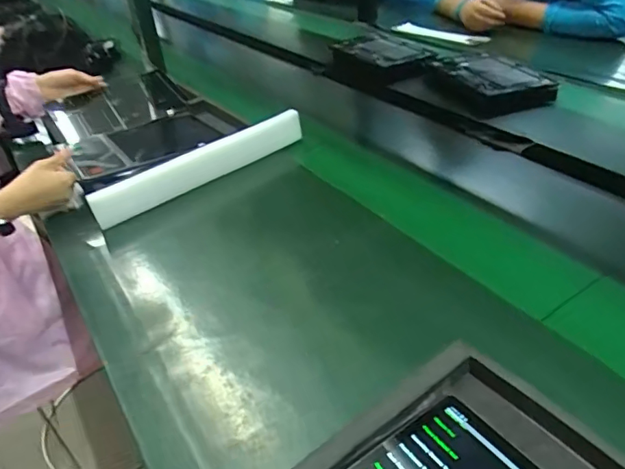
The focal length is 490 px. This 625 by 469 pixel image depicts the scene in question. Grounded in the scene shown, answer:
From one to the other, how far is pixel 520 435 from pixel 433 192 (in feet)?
1.552

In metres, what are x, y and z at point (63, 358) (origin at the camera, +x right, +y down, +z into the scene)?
(-0.468, 0.232, 0.924)

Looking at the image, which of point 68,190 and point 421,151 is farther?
point 421,151

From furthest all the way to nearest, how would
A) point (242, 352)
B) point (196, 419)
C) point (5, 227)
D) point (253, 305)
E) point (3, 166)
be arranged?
point (3, 166) → point (5, 227) → point (253, 305) → point (242, 352) → point (196, 419)

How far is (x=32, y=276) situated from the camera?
0.867 meters

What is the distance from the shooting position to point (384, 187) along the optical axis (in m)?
0.839

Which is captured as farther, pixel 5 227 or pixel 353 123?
pixel 353 123

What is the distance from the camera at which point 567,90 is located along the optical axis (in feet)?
3.191

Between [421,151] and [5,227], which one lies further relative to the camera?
[421,151]

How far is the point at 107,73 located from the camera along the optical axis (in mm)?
1277

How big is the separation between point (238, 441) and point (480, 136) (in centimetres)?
67.8

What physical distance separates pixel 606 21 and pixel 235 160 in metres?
1.045

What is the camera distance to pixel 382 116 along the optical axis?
3.849 ft

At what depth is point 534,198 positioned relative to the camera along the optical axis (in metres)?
1.083

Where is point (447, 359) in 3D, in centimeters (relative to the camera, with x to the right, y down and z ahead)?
(12.1, 11.2, 44.2)

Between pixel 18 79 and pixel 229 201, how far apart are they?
0.496 metres

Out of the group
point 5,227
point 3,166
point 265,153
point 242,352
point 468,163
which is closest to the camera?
point 242,352

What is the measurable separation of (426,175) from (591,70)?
819 millimetres

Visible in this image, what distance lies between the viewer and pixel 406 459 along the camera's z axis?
1.273 feet

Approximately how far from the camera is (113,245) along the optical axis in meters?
0.724

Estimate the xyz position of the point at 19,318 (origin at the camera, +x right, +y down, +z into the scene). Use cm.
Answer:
(-51.6, 14.8, 86.7)

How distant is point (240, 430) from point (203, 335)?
0.439 feet

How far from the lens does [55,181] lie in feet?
2.459
